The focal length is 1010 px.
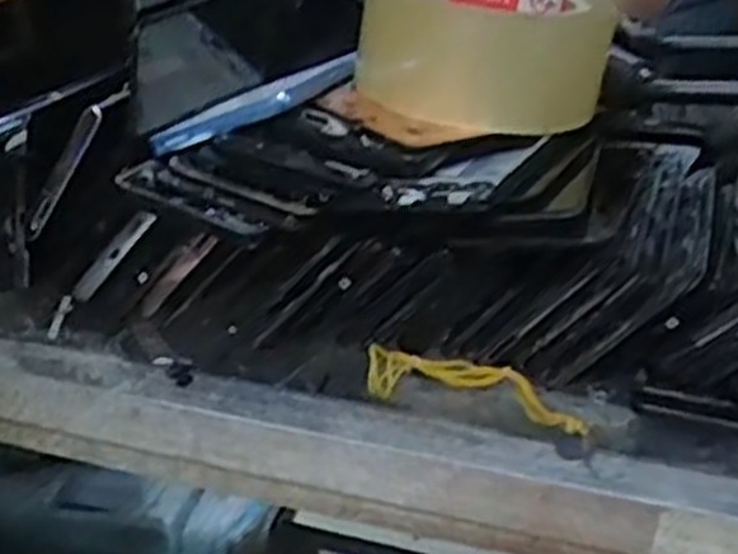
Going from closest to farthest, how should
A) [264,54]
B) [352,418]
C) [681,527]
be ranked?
[681,527]
[352,418]
[264,54]

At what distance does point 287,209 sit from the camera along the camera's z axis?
15.87 inches

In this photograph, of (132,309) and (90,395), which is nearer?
(90,395)

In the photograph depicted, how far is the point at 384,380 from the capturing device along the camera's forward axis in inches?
15.84

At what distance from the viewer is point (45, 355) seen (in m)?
0.420

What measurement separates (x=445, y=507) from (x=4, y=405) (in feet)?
0.627

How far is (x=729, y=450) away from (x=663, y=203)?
4.76 inches

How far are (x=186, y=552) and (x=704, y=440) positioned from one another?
51.0cm

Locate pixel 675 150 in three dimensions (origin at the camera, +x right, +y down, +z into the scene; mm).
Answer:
(148, -61, 503)

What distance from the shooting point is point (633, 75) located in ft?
1.513

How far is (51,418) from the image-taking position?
1.355ft

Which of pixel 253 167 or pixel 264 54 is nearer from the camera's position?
pixel 253 167

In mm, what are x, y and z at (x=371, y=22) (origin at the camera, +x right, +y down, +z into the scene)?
(1, -111, 450)

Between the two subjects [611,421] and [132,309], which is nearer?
[611,421]

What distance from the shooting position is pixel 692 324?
0.393 metres

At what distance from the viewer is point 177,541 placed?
79.0 cm

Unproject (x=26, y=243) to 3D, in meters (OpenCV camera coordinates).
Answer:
(-0.159, -0.016, 0.459)

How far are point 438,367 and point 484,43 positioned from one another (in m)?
0.132

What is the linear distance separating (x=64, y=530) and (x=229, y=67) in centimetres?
44.9

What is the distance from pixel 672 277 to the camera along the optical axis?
391 mm

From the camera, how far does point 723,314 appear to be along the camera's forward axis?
390mm

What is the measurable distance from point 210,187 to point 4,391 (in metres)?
0.123

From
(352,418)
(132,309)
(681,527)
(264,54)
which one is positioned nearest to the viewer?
(681,527)
